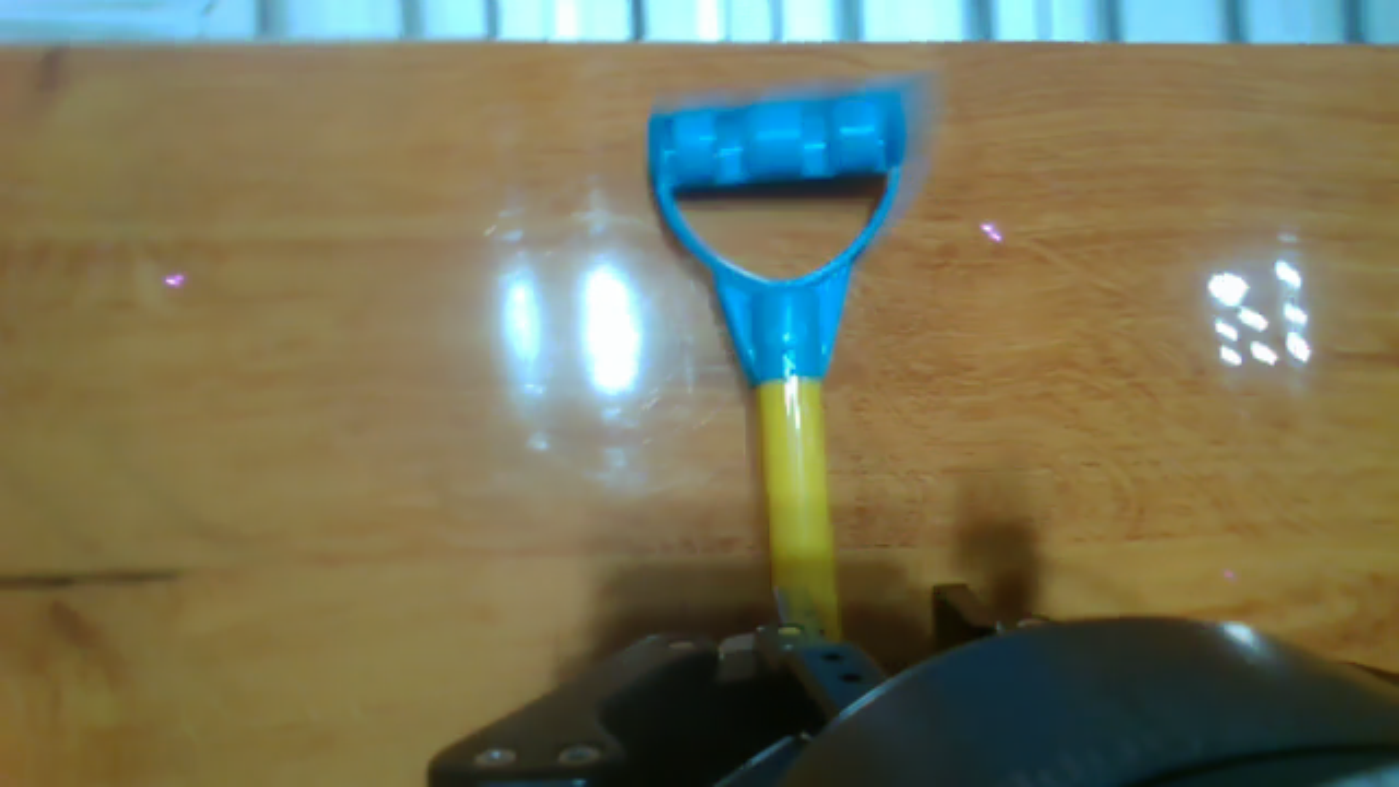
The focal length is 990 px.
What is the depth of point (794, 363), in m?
0.303
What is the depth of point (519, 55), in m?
0.315
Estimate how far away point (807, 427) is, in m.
0.304
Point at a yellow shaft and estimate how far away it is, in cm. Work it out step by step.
Pixel: (790, 396)
Edge pixels: (788, 379), (806, 596)
Size in pixels = sqrt((806 - 788)**2 + (596 - 379)**2) = 218 px
Physical size ~ 6.7 cm
Distance = focal length * physical size / size in pixels = 990 * 6.7 / 218 = 30.4 cm
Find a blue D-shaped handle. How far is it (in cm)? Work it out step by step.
Pixel: (814, 138)
Edge pixels: (773, 100), (803, 376)
Size in pixels = sqrt((803 - 773)**2 + (376 - 100)**2) = 278 px
Physical size ~ 8.6 cm
Distance = focal length * physical size / size in pixels = 990 * 8.6 / 278 = 30.6 cm
